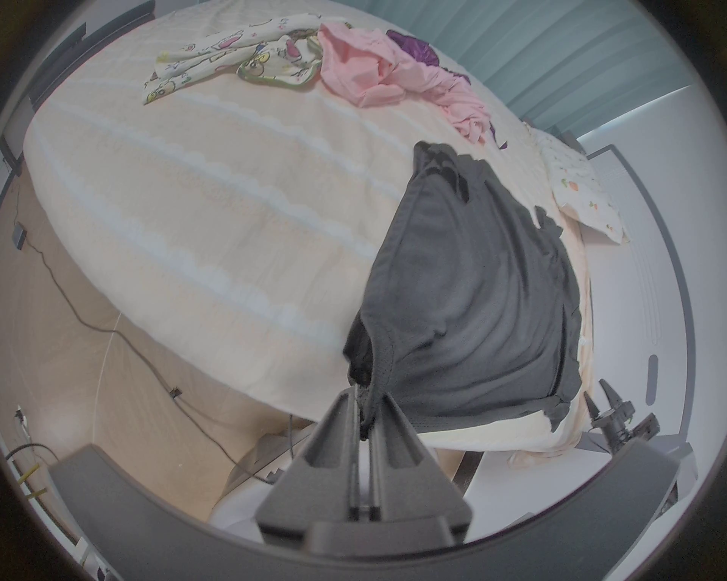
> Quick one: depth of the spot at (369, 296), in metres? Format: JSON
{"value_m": 0.154}
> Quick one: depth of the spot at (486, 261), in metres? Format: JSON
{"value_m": 0.221}
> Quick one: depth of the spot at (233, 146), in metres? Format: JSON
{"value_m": 0.131}
